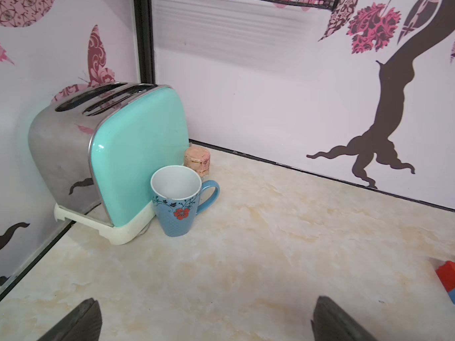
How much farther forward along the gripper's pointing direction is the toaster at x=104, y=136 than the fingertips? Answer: 23.6 centimeters
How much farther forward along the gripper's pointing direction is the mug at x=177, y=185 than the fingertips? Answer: 29.5 centimeters
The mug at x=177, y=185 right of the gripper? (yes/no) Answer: No
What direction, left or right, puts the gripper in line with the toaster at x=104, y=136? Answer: Left
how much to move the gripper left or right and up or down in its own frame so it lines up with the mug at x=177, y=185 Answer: 4.5 centimeters to the left, then 9.1 centimeters down
